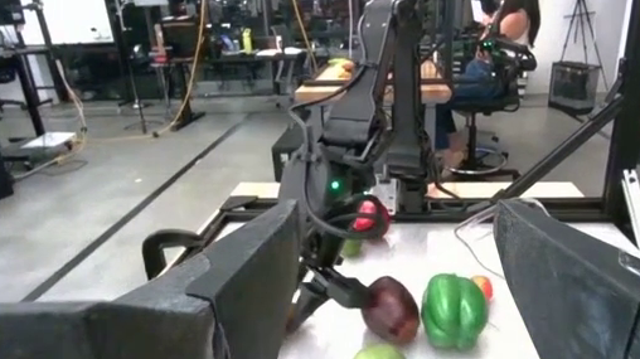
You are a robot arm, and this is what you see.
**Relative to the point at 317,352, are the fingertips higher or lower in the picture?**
higher

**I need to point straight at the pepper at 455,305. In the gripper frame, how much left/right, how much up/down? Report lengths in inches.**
right by 3.9; down by 10.8

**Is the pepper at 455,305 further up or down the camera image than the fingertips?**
down

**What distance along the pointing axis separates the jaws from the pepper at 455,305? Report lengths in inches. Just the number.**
11.2

